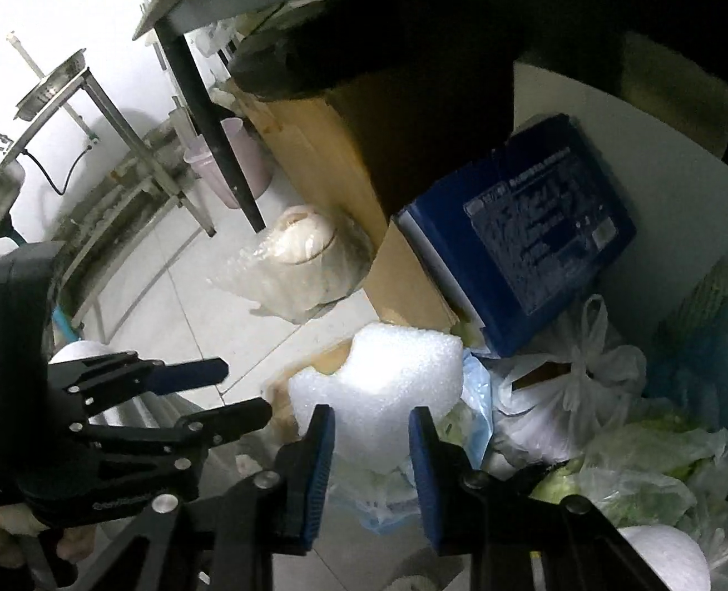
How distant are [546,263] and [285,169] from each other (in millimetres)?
704

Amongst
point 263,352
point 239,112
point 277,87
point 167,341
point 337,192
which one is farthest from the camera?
point 239,112

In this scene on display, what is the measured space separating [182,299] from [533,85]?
41.62 inches

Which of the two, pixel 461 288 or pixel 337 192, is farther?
pixel 337 192

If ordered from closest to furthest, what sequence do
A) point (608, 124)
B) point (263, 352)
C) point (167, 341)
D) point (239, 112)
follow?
point (608, 124)
point (263, 352)
point (167, 341)
point (239, 112)

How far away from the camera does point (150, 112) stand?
1.114 meters

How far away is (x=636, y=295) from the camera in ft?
1.428

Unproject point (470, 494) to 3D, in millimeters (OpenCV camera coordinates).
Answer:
(26, 47, 69)

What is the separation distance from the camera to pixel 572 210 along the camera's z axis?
12.70 inches

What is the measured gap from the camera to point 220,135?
1.959 ft

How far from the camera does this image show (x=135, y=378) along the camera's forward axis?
0.166 metres

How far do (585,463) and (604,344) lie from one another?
159 mm

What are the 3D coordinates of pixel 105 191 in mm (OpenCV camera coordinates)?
(-1186, -509, 1185)

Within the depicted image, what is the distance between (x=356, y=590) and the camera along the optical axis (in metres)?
0.475

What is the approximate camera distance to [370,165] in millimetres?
500

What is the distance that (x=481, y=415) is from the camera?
0.340 meters

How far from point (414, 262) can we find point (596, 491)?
310 millimetres

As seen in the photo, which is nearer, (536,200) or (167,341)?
(536,200)

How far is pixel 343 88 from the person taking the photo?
0.388m

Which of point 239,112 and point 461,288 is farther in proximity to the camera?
point 239,112

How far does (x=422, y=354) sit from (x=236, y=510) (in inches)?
3.97

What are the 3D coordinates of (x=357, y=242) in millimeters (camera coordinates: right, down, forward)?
(-14, -118, 751)

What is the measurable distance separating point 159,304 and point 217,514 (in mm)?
1146
